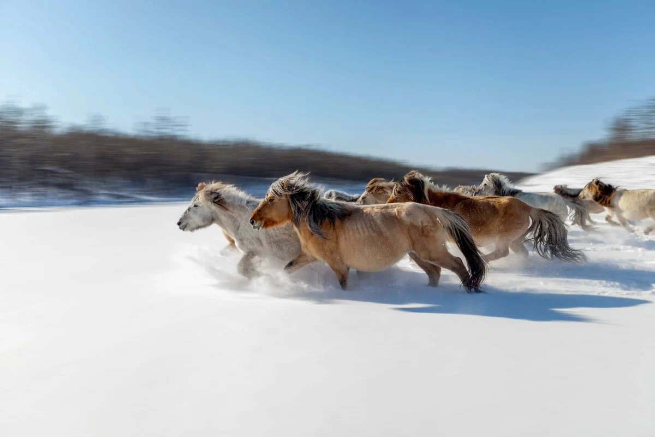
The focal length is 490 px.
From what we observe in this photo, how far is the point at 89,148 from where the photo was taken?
811 inches

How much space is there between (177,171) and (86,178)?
3.68 metres

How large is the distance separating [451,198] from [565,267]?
159cm

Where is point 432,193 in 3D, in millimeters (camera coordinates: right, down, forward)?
(1320, -319, 6215)

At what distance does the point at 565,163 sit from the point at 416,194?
62.4 feet

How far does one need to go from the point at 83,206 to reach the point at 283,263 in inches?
516

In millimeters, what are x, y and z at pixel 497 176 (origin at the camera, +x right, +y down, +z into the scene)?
(2755, -685, 8016)

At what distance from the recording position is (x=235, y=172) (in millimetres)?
22484

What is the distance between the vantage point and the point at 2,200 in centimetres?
1672

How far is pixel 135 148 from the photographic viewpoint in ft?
70.9

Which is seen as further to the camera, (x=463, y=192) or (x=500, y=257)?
(x=463, y=192)

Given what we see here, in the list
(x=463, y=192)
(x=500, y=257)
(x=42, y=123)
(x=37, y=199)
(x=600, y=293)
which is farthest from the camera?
(x=42, y=123)

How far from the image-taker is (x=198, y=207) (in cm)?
584

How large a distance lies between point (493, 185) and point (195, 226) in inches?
188

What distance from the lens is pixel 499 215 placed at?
6.00m

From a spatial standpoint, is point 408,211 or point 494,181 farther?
point 494,181

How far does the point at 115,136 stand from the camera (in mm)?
21984

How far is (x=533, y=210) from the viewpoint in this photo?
6102 mm

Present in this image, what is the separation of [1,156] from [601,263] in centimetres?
2024

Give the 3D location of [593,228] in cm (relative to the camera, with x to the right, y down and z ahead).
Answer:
(473, 18, 879)

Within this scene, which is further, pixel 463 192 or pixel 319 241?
pixel 463 192

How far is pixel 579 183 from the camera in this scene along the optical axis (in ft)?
52.1

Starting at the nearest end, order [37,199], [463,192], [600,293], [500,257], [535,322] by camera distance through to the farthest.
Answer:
1. [535,322]
2. [600,293]
3. [500,257]
4. [463,192]
5. [37,199]
